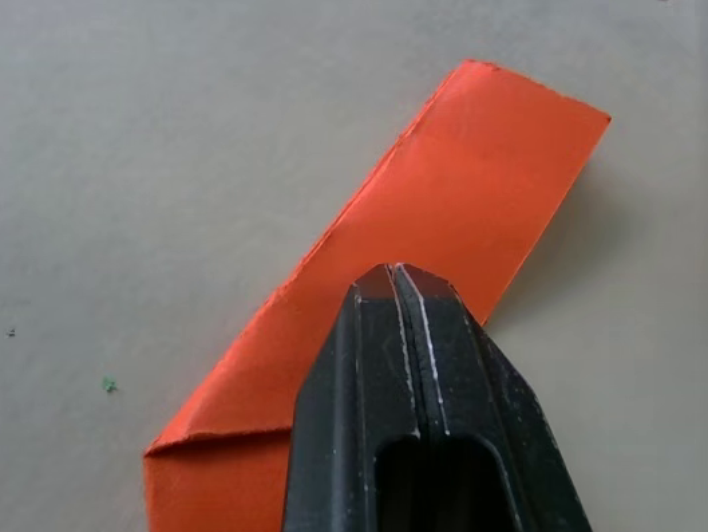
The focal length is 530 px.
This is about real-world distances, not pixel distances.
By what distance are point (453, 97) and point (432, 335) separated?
0.073m

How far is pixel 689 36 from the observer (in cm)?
15.3

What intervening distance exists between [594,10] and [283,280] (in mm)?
129

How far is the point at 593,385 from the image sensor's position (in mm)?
106

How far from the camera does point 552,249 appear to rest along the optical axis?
0.121 m

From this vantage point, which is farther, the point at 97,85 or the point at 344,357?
the point at 97,85

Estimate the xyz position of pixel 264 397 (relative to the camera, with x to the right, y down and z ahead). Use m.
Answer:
(-0.015, 0.022, 0.088)

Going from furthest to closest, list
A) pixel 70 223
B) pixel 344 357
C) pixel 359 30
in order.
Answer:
pixel 359 30
pixel 70 223
pixel 344 357

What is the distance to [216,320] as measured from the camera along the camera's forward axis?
9.8 cm

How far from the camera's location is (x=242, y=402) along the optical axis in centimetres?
8.7

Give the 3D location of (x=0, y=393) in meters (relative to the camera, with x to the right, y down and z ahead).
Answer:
(-0.060, 0.021, 0.088)

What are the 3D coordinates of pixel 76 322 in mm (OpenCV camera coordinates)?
(-50, 10, 95)

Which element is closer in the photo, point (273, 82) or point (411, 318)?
point (411, 318)

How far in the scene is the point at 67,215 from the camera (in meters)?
0.104

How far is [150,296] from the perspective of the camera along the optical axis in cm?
9.8

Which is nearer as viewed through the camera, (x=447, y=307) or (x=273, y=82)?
(x=447, y=307)

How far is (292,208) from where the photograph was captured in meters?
0.112

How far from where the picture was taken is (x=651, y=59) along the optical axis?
0.147 meters

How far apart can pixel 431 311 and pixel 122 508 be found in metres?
0.057

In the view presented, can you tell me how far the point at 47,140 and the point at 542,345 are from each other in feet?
0.370

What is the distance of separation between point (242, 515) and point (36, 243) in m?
0.064

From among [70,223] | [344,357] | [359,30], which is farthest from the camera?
[359,30]

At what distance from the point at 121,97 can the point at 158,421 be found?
2.90 inches
